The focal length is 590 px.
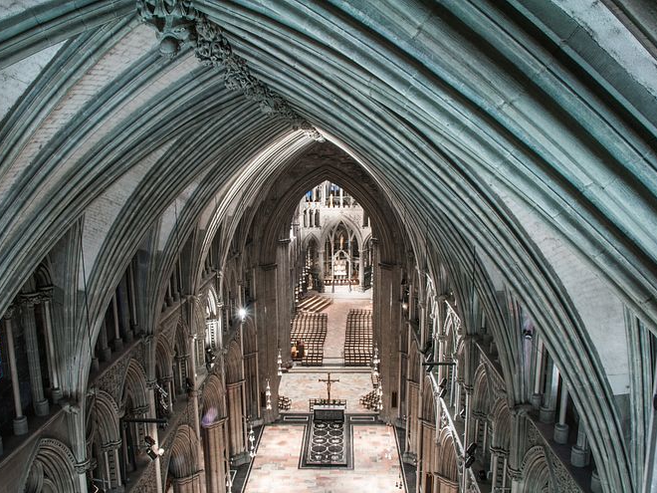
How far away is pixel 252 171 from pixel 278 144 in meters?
1.46

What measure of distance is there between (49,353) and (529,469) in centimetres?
934

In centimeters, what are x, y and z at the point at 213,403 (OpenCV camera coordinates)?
(-432, 592, 2216)

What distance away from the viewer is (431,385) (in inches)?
816

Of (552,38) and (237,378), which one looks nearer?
(552,38)

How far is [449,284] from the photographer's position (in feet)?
52.6

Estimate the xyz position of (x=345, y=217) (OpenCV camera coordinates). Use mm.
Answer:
(1379, -2284, 46661)

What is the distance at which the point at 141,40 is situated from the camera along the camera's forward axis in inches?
325

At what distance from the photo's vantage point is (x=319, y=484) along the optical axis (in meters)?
22.4

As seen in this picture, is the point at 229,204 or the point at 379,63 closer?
the point at 379,63

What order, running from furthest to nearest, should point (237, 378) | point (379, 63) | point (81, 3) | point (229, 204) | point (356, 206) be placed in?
point (356, 206) > point (237, 378) > point (229, 204) > point (81, 3) > point (379, 63)

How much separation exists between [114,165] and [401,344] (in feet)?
62.3

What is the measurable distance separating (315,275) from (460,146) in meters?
42.1

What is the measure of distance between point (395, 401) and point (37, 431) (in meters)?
19.4

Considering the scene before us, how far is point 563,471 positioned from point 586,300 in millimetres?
3582

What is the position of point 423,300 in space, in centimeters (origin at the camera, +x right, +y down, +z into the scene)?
(344, 195, 2136)

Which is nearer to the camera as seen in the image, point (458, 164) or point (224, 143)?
point (458, 164)

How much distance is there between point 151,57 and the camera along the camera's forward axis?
8.83 meters

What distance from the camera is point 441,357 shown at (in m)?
18.0

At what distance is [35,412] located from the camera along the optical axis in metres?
11.2

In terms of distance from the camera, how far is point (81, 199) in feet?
33.9

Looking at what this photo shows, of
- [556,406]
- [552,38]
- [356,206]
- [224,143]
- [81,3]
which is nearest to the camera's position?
[552,38]

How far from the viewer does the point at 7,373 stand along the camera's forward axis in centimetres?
1060
